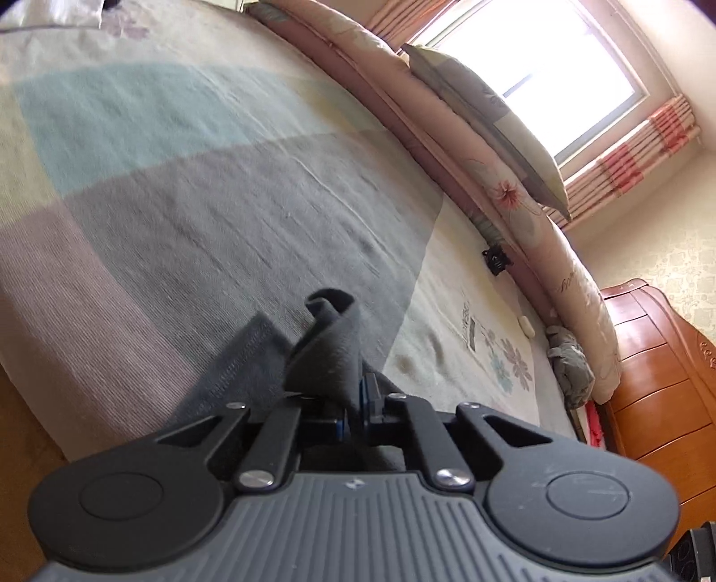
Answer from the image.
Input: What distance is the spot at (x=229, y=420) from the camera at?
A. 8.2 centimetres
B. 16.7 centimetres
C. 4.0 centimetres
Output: A
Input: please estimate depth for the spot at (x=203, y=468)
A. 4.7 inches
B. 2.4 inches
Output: B
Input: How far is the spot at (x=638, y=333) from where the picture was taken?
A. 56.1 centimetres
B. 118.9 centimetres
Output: B
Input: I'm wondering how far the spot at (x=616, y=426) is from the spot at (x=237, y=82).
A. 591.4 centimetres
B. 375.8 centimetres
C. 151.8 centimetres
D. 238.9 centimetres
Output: C
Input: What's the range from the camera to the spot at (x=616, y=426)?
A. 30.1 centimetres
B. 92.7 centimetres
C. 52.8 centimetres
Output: B
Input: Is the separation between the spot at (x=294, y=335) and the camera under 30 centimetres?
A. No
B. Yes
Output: B
